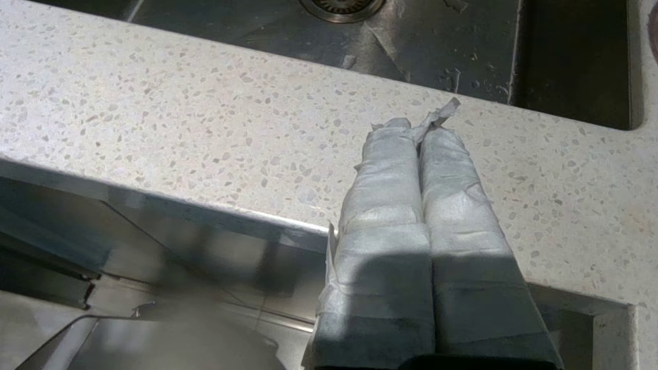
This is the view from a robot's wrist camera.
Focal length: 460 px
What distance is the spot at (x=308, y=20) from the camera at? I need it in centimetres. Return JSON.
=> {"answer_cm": 58}
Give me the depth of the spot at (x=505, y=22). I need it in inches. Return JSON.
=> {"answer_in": 22}
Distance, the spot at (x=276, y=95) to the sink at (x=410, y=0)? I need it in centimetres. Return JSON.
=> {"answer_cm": 39}
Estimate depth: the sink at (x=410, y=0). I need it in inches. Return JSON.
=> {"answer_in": 23}
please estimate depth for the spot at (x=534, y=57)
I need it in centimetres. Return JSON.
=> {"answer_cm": 49}
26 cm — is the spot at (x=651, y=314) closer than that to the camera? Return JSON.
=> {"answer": true}
